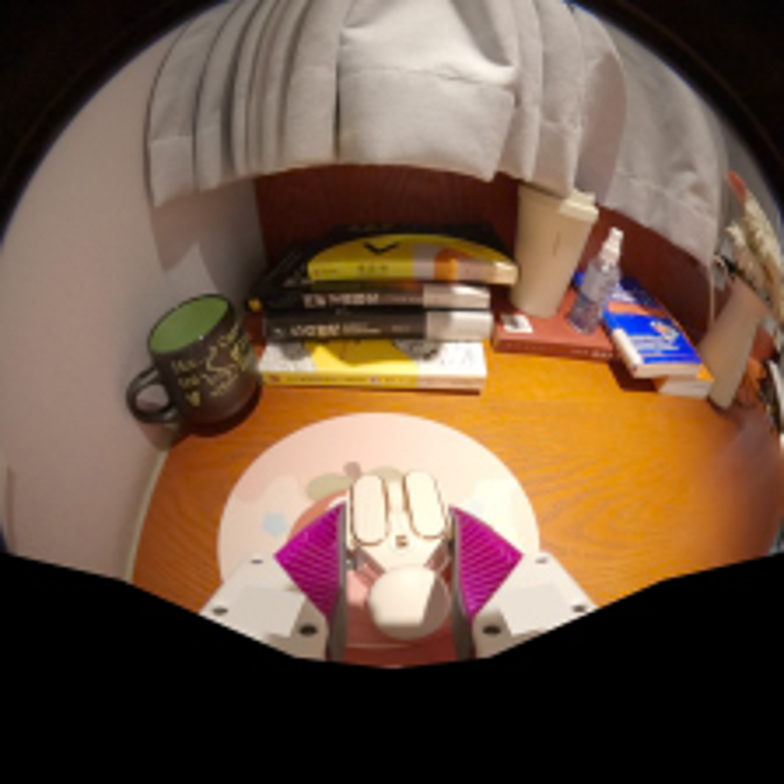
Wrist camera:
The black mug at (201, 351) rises ten centimetres from the work surface.
